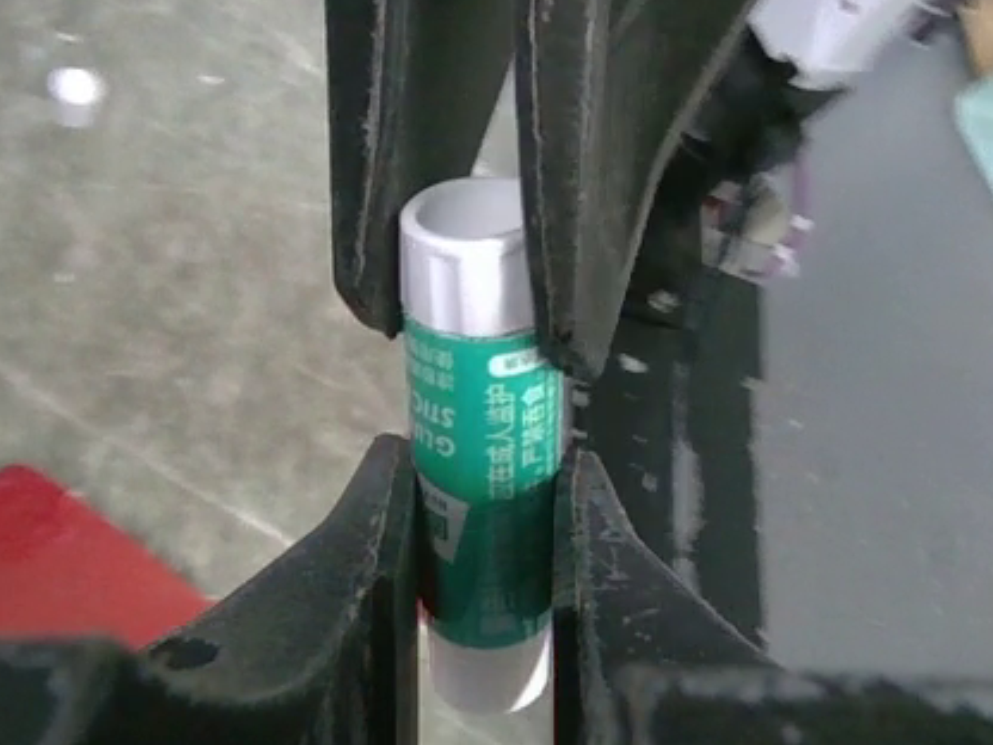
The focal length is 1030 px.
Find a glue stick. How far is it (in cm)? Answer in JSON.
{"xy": [490, 414], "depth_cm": 12.3}
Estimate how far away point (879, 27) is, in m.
0.477
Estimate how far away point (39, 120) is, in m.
0.475
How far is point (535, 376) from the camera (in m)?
0.123
